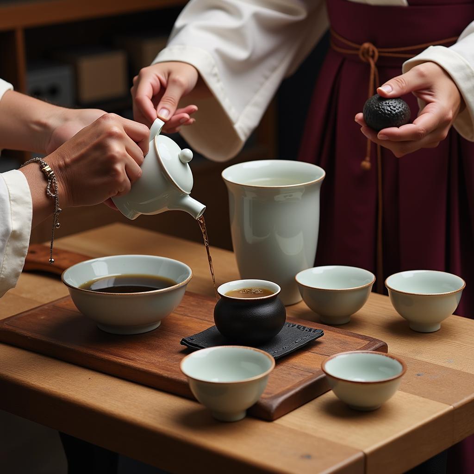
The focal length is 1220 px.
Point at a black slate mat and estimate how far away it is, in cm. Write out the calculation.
Pixel: (272, 346)
Opposite edges: (181, 340), (323, 335)
Size in pixels = √((323 - 181)² + (340 - 335)²) = 142 px
Real size ≈ 16.2 cm
Depth = focal length × real size / size in pixels = 1220 × 16.2 / 142 = 139.2 cm
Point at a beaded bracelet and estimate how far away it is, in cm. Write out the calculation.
Pixel: (49, 195)
Opposite edges: (43, 159), (54, 262)
Size in pixels = √((54 - 43)² + (262 - 159)²) = 104 px
Real size ≈ 11.8 cm
Depth = focal length × real size / size in pixels = 1220 × 11.8 / 104 = 138.4 cm
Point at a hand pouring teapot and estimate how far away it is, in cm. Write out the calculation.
Pixel: (162, 180)
Opposite edges: (152, 214), (164, 122)
Size in pixels = √((164 - 152)² + (214 - 122)²) = 93 px
Real size ≈ 10.8 cm
Depth = focal length × real size / size in pixels = 1220 × 10.8 / 93 = 141.7 cm
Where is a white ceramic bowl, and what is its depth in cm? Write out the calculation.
Pixel: (127, 303)
Opposite edges: (71, 294), (185, 290)
Size in pixels = √((185 - 71)² + (294 - 290)²) = 114 px
Real size ≈ 13.3 cm
Depth = focal length × real size / size in pixels = 1220 × 13.3 / 114 = 142.3 cm
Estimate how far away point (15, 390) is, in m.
1.364
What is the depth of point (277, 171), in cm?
163.1
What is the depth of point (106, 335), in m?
1.436
